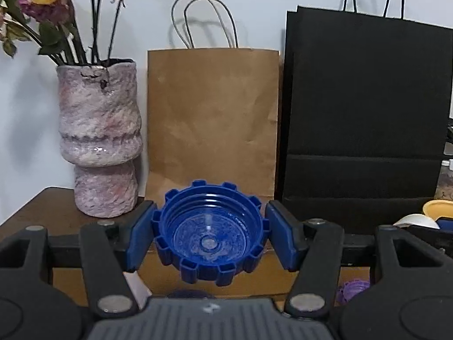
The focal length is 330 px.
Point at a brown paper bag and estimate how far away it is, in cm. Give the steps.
Location: (211, 120)
Opposite edges: (147, 118), (277, 124)
Size in the image = sqrt((277 - 147)^2 + (124 - 118)^2) = 130 px
Actual size ≈ 20.1 cm
Depth = focal length * actual size / size in the image = 330 * 20.1 / 130 = 51.0 cm
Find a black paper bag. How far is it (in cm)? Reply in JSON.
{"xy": [364, 115], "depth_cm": 41.0}
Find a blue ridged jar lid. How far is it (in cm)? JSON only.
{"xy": [210, 238], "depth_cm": 14.2}
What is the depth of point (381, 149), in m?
0.416
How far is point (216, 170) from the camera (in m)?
0.481
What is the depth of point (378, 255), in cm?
7.7
